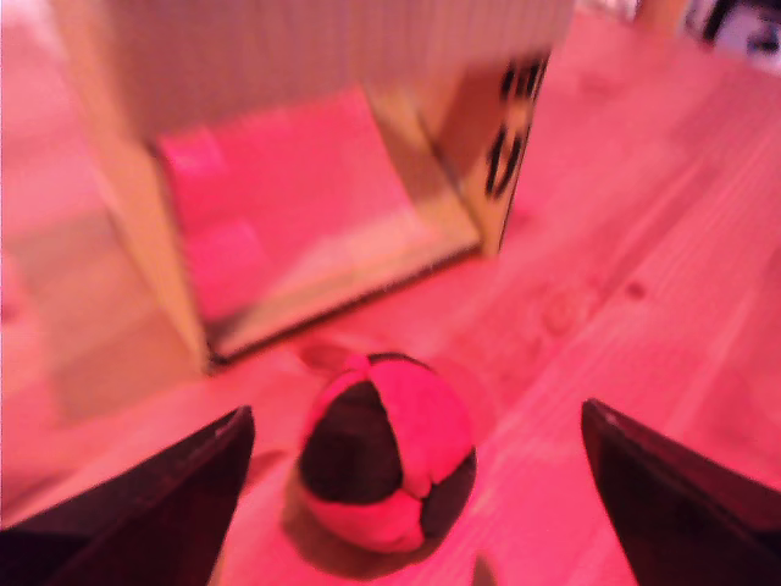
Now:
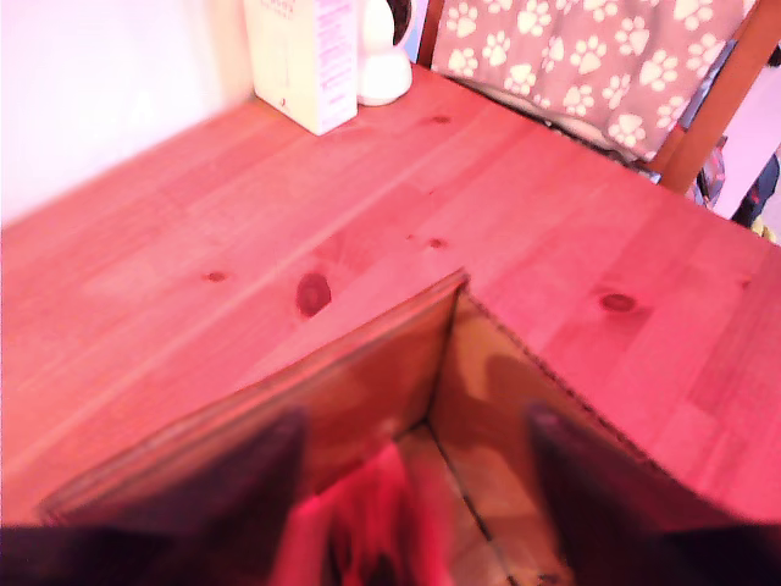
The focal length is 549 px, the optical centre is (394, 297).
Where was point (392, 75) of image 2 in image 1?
out of view
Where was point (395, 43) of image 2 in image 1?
out of view
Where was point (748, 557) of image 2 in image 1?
on the gripper
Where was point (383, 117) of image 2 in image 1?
out of view
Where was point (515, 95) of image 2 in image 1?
out of view
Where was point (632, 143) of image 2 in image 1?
out of view
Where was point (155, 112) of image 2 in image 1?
out of view
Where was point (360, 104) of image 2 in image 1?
out of view
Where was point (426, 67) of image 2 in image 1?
out of view
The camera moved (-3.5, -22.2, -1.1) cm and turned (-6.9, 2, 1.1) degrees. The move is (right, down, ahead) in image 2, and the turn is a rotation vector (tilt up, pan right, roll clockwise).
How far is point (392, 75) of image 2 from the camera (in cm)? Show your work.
Same point in image 1: out of view, so can't triangulate
Estimated depth ≈ 54.2 cm
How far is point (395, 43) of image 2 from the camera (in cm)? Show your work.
Same point in image 1: out of view, so can't triangulate
Estimated depth ≈ 52.6 cm
